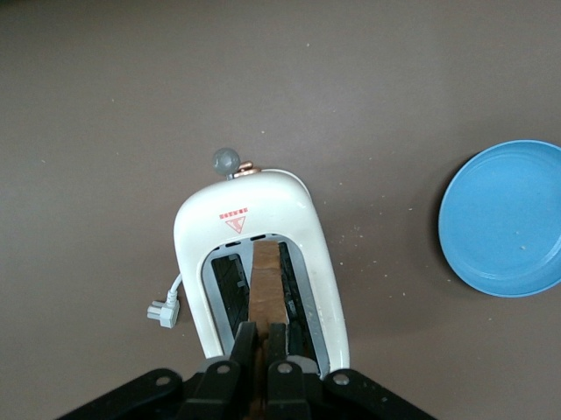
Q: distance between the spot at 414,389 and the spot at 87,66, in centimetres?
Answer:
61.4 cm.
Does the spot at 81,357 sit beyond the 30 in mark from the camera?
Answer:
No.
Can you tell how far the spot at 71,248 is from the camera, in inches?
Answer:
17.8 in.
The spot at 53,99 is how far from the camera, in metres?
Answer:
0.429 m.
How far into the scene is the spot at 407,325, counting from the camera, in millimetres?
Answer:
464 mm.
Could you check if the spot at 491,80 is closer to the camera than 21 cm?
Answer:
No.
